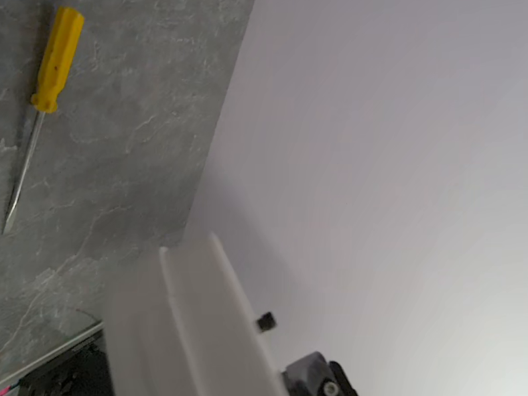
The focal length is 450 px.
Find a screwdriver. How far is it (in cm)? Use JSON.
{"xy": [68, 22], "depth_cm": 30.6}
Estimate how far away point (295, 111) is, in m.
0.733
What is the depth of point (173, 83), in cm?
53.0
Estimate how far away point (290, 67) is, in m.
0.726
